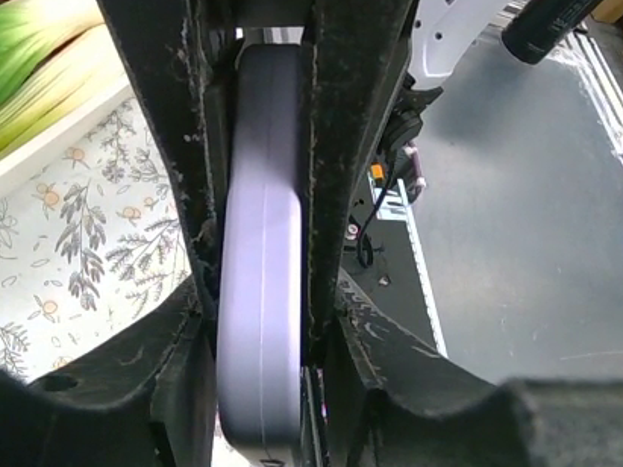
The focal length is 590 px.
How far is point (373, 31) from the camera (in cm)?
8.2
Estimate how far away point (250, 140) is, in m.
0.098
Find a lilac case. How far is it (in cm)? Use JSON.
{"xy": [261, 300], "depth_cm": 8.8}
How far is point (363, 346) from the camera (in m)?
0.092
